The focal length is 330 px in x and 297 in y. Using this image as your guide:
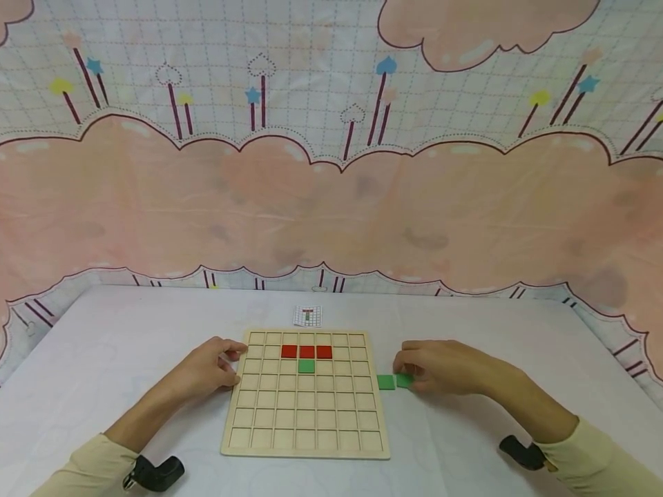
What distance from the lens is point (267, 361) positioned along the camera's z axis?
541 millimetres

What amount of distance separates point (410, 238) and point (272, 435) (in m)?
0.403

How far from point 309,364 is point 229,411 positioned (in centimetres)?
14.3

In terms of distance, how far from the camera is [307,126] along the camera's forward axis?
446mm

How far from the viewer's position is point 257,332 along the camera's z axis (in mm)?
592

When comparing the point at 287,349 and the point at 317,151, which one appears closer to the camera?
the point at 317,151

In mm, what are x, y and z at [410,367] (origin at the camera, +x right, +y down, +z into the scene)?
(127, 214, 551)

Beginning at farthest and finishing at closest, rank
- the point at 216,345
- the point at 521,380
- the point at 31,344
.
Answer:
the point at 31,344
the point at 216,345
the point at 521,380

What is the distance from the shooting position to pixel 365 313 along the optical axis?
2.149ft

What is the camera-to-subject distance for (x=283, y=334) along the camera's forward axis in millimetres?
591

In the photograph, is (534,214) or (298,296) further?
(298,296)

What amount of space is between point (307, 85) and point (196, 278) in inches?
17.90

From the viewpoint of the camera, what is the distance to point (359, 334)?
23.87 inches

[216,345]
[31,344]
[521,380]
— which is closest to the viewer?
[521,380]

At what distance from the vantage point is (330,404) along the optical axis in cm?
49.1

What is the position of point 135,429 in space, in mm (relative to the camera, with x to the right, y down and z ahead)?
(-221, 226, 353)

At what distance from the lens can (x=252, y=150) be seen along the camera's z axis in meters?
0.469

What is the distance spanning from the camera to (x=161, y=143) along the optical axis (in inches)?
17.69

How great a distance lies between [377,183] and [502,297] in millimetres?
400

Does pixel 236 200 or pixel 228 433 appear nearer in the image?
pixel 228 433

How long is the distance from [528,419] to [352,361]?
24.5 centimetres

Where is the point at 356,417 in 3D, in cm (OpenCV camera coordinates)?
(3.5, 26.7, 47.8)

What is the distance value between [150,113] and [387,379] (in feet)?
1.808
